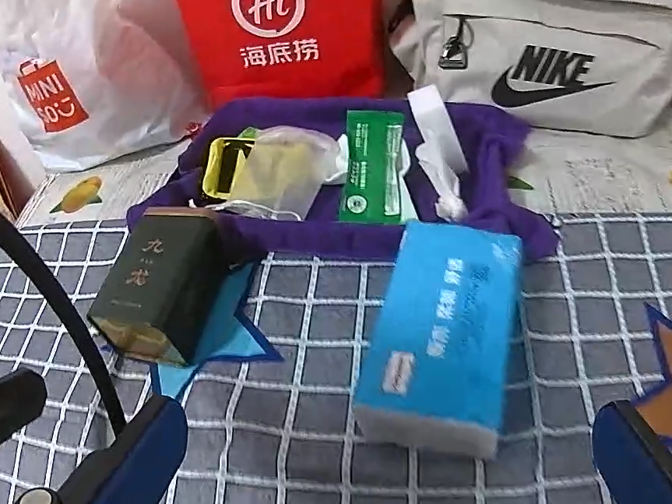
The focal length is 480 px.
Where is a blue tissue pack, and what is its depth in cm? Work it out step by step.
Pixel: (439, 338)
Edge pixels: (373, 326), (510, 349)
Size in the image = sqrt((510 - 373)^2 + (349 - 326)^2) = 139 px
Physical size: about 8.8 cm
Depth = focal length * physical size / size in the image = 480 * 8.8 / 139 = 30.4 cm
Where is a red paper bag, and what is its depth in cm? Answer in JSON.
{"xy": [275, 7], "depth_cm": 47.2}
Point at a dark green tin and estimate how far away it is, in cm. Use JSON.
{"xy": [159, 287], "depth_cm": 33.2}
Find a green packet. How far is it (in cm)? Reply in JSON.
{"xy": [372, 167], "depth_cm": 44.3}
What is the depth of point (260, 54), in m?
0.518
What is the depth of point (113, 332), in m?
0.335
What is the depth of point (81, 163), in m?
0.541
